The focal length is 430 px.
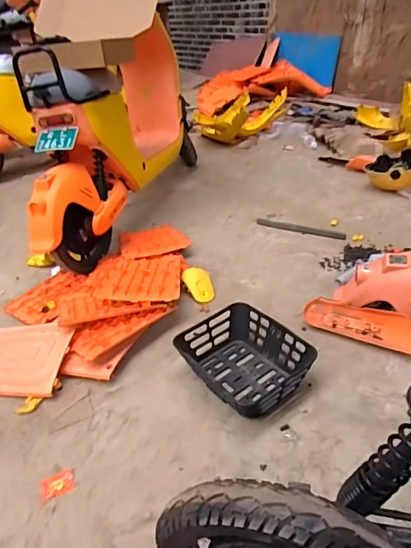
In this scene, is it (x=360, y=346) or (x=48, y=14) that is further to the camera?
(x=48, y=14)

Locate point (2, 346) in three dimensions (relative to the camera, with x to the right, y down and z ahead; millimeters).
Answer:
(-639, 229, 1351)

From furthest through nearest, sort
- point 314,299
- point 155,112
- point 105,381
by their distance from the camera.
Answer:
point 155,112 → point 314,299 → point 105,381

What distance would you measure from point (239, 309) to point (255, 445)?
0.41 m

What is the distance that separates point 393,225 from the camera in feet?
5.95

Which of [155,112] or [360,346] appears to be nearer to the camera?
[360,346]

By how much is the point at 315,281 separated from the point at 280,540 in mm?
1106

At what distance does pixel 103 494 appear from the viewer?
3.117ft

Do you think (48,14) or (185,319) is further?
(48,14)

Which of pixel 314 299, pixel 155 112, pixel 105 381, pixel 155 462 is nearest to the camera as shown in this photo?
pixel 155 462

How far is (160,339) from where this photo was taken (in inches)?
55.30

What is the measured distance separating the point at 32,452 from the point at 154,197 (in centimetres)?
147.5

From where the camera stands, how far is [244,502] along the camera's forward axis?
1.667ft

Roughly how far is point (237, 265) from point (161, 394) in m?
0.65

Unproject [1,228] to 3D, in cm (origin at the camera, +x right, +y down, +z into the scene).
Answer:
(-100.0, -22.2, 210.2)

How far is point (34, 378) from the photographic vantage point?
48.50 inches

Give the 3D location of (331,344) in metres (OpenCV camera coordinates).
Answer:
(0.379, 0.212, 1.284)

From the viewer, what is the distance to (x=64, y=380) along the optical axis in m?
1.22

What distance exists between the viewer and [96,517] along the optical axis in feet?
2.98

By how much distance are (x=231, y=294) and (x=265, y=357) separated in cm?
33.8

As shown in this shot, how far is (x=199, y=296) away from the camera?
1495 millimetres

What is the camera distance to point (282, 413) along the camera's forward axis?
1078mm

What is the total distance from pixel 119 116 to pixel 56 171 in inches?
14.46
